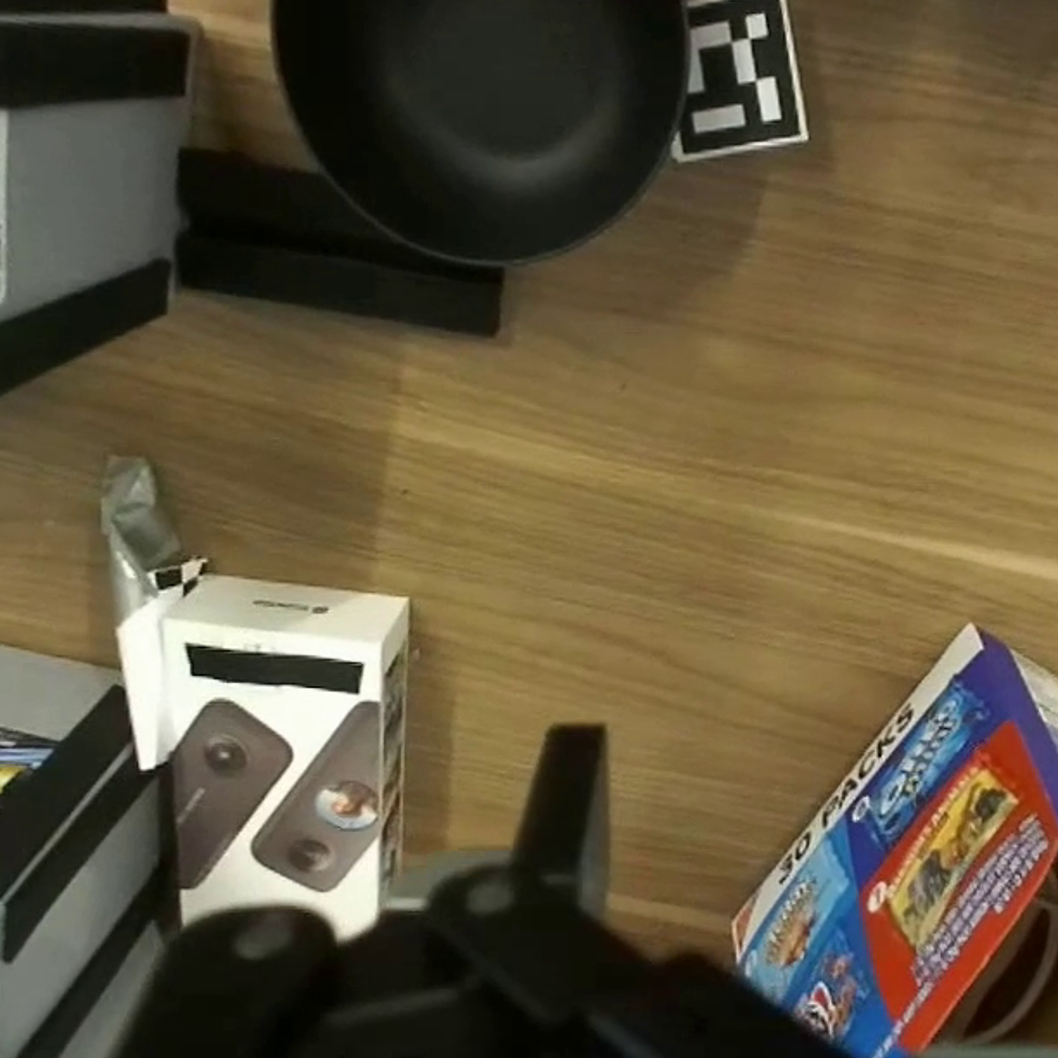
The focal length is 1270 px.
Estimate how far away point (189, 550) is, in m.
0.695
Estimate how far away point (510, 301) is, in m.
0.627
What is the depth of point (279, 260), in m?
0.614
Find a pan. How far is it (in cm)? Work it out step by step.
Position in the image: (479, 80)
Endpoints: (293, 115), (678, 115)
Span in pixels = 678 − 293 = 385 px
True span ≈ 16.5 cm
Distance from the camera = focal length × true span ÷ span in pixels = 1270 × 16.5 ÷ 385 = 54.4 cm
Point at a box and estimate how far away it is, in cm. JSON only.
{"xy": [903, 936], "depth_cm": 57.7}
